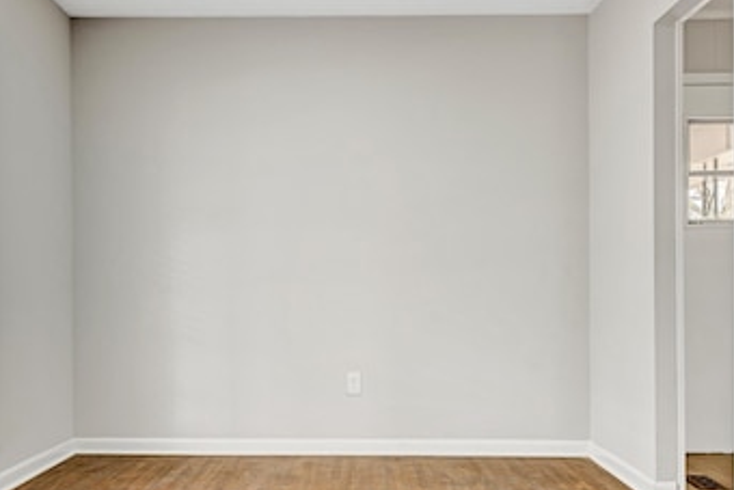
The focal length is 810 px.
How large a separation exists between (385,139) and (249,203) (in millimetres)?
865

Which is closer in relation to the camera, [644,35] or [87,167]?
[644,35]

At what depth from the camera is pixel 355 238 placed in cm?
468

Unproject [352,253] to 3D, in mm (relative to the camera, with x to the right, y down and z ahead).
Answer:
(-84, 53, 4679)

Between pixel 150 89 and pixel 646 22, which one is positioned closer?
pixel 646 22

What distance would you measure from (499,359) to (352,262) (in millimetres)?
1008

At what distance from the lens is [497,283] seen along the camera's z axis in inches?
184

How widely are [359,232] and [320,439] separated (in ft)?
3.97

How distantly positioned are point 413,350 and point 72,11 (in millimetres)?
2727

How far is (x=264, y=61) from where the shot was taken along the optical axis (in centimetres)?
473

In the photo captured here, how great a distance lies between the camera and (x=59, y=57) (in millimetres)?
4525

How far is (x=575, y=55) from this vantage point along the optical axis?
4751 mm

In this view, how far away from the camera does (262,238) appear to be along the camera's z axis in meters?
4.68

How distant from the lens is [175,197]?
469 centimetres

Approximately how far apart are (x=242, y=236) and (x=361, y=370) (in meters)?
1.03

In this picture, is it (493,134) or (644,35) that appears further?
(493,134)

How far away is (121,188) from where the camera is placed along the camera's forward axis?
15.4 feet

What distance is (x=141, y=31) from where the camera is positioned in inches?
186

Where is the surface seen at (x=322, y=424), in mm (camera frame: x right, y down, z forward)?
(-256, 1032, 4617)

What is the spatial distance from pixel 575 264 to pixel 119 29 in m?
2.95

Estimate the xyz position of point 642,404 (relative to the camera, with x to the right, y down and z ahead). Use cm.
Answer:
(128, 75, 380)
